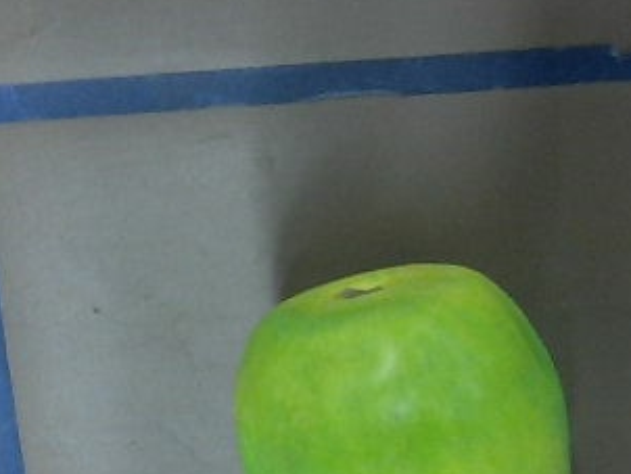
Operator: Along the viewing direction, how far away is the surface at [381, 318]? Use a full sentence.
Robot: As far as I can tell, the surface at [381, 318] is 0.211 metres from the camera.
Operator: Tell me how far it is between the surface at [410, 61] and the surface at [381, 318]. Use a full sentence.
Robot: As the crow flies, the surface at [410, 61] to the surface at [381, 318] is 0.077 metres.
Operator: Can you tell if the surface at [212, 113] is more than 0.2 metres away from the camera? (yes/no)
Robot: yes
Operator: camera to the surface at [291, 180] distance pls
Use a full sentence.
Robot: In this image, the depth of the surface at [291, 180] is roughly 0.261 metres.
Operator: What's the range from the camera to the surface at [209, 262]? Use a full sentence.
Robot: The z-distance from the camera to the surface at [209, 262] is 0.266 metres.
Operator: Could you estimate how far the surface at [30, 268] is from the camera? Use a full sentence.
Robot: The image puts the surface at [30, 268] at a depth of 0.269 metres.
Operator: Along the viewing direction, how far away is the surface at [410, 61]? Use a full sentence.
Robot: The distance from the camera to the surface at [410, 61] is 0.253 metres.
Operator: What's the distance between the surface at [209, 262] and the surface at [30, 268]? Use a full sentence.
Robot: The vector from the surface at [209, 262] to the surface at [30, 268] has a length of 0.049 metres.
